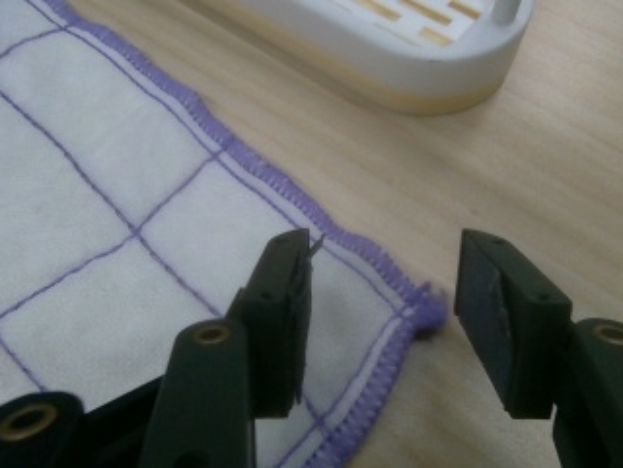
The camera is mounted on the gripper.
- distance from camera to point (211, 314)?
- around 12.5 centimetres
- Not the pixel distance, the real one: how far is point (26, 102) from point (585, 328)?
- around 19.2 centimetres
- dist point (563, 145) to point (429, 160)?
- around 4.7 centimetres
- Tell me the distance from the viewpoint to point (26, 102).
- around 16.6 centimetres
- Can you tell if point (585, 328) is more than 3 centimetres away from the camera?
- yes
